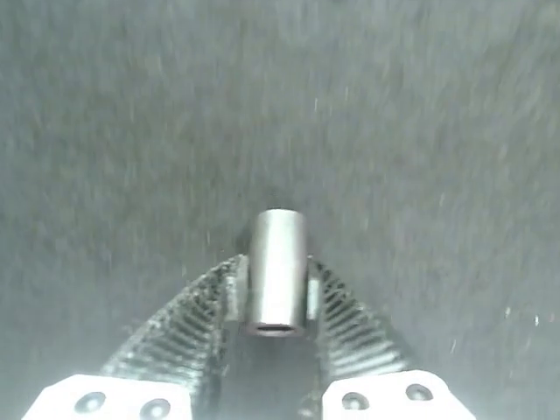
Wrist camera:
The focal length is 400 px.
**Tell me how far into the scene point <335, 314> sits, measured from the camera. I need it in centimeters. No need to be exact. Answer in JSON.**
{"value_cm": 10}

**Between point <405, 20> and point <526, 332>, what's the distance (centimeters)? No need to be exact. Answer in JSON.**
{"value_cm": 12}

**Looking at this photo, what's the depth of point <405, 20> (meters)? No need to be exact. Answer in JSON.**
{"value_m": 0.13}

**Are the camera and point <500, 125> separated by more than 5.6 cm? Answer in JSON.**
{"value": true}

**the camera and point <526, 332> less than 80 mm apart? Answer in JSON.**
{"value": false}

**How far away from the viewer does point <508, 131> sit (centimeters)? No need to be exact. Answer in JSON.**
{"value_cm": 13}

